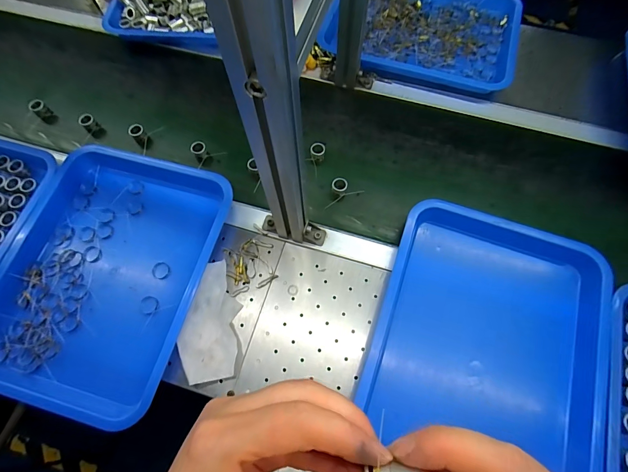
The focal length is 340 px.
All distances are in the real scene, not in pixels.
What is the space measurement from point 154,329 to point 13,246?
0.252m

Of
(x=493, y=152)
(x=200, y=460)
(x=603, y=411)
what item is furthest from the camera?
(x=493, y=152)

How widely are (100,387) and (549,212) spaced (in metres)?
0.734

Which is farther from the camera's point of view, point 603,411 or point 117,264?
point 117,264

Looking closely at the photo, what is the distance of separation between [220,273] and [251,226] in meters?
0.091

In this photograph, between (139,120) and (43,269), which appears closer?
(43,269)

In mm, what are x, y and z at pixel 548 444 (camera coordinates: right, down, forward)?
(305, 271, 438)

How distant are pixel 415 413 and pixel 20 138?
0.813m

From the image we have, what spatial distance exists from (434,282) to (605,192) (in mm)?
381

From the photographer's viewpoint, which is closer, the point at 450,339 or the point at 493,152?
the point at 450,339

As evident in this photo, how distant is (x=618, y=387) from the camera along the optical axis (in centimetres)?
43.1

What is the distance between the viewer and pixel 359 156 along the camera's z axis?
60.5 cm

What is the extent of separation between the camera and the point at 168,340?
455mm

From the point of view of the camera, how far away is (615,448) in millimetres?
408

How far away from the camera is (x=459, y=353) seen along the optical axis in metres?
0.476

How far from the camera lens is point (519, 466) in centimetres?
12.9

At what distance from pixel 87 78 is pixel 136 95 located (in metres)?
0.109

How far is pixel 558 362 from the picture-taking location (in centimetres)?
47.8

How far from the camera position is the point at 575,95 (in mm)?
696

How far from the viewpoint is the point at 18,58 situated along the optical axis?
692mm

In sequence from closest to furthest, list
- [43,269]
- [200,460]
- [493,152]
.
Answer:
[200,460]
[43,269]
[493,152]

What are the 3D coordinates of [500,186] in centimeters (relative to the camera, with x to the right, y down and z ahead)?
(31.8, -8.4, 57.4)

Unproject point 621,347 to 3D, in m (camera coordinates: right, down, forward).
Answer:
(0.412, 0.149, 0.451)
